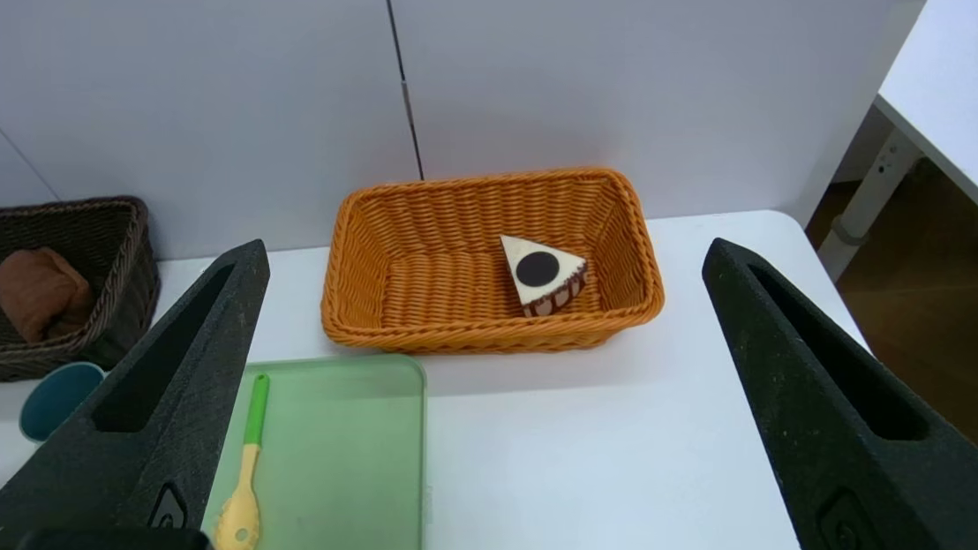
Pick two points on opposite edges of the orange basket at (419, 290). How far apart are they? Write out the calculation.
Physical span ≈ 29.8 cm
Opposite edges: (326, 280), (652, 251)
Span in the image = √((652 - 326)² + (280 - 251)²) = 327 px
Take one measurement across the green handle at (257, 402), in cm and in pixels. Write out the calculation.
Physical span ≈ 7.0 cm
Opposite edges: (251, 443), (262, 373)
Span in the image = √((262 - 251)² + (443 - 373)²) = 71 px
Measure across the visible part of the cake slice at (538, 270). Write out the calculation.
Physical span ≈ 6.7 cm
Opposite edges: (513, 278), (582, 257)
Span in the image = √((582 - 513)² + (278 - 257)²) = 72 px
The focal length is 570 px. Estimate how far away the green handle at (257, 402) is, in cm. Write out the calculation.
Depth = focal length · physical span / span in the image = 570 · 7.0 / 71 = 56.2 cm
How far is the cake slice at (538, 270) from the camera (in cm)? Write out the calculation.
Depth = focal length · physical span / span in the image = 570 · 6.7 / 72 = 53.0 cm
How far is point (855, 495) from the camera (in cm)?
7.2
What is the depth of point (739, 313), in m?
0.10
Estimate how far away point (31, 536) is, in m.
0.06
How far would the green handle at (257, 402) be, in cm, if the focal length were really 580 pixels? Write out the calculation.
Depth = focal length · physical span / span in the image = 580 · 7.0 / 71 = 57.2 cm
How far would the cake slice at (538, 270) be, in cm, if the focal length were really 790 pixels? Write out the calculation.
Depth = focal length · physical span / span in the image = 790 · 6.7 / 72 = 73.5 cm
